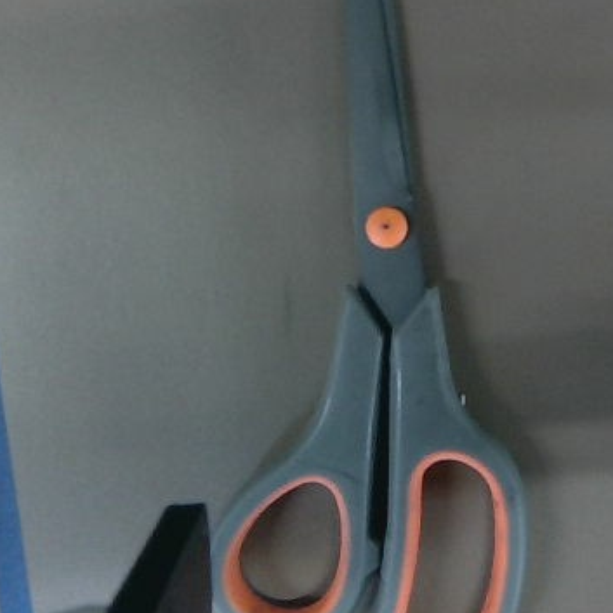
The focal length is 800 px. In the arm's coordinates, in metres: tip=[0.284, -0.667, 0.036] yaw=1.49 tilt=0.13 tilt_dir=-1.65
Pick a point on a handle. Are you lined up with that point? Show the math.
Handle: pixel (334, 457)
Where the gripper would land: (455, 464)
Gap right in the image ~ -0.030 m
Gap up in the image ~ 0.000 m
Image right, in the arm's axes = (cos(yaw), sin(yaw)) = (cos(1.49), sin(1.49)) = (0.081, 0.997)
Image up, in the arm's axes = (-sin(yaw), cos(yaw)) = (-0.997, 0.081)
Move = gap right * image right + gap up * image up = -0.030 * (0.081, 0.997) + 0.000 * (-0.997, 0.081) = (-0.002, -0.030) m
Target = tip + move = (0.284, -0.667) + (-0.002, -0.030) = (0.282, -0.697) m
Distance to move = sqrt((-0.002)**2 + (-0.030)**2) = 0.030 m
Lined up (within 0.02 m)? 0.030 >= 0.02, so no
